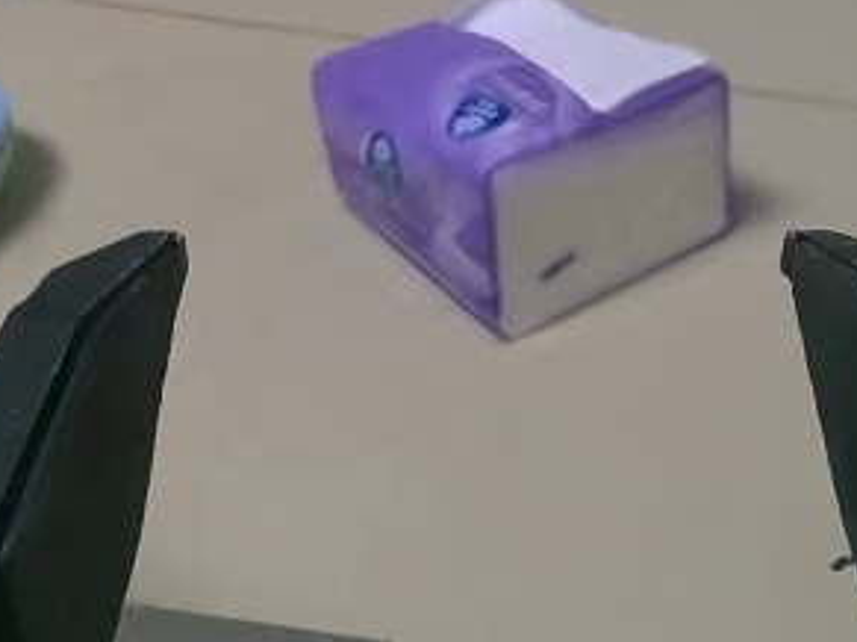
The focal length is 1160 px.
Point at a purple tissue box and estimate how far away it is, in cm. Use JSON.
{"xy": [534, 201], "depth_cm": 34.6}
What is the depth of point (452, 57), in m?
0.396
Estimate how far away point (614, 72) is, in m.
0.367
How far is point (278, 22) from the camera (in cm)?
65.3
